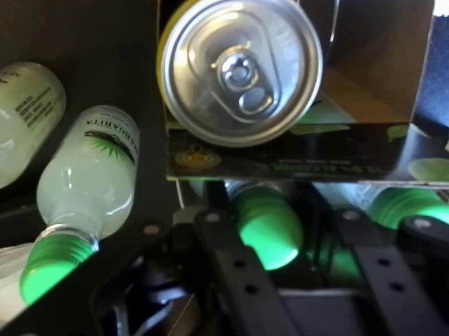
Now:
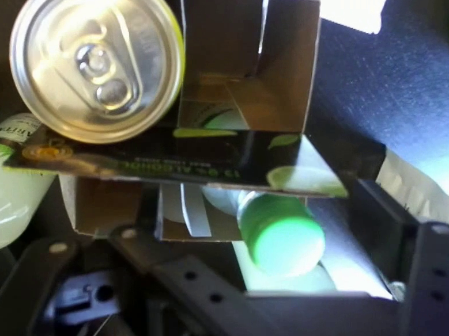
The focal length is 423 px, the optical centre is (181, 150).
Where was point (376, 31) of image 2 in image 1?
[446, 14]
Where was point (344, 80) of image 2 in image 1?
hidden
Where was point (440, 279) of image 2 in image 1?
on the gripper
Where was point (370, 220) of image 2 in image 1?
moved
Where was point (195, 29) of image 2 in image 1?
hidden
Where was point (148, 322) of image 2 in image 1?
on the gripper
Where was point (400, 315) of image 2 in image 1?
on the gripper
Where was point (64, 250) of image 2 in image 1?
on the gripper
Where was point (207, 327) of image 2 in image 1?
on the gripper
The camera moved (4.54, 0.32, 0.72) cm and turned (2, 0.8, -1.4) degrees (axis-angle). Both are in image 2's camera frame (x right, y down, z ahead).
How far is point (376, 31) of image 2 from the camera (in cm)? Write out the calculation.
Match in image 1: (446, 14)
Lens distortion: small
With the camera's turn undone = (446, 14) rotated by (-2, -0.8, 1.4) degrees = (438, 37)
Parallax in x = 438 - 376 = 62 px
Pixels from centre = 438 - 181 = 257 px
Depth = (focal length * move right - pixels from centre * move ahead) / parallax = (423 * 4.54 - 257 * 0.72) / 62 = (1920.42 - 185.04) / 62 = 1735.38 / 62 = 28.0 cm
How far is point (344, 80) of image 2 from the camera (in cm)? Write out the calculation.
Match in image 1: hidden, so can't triangulate
Depth ≈ 29.6 cm
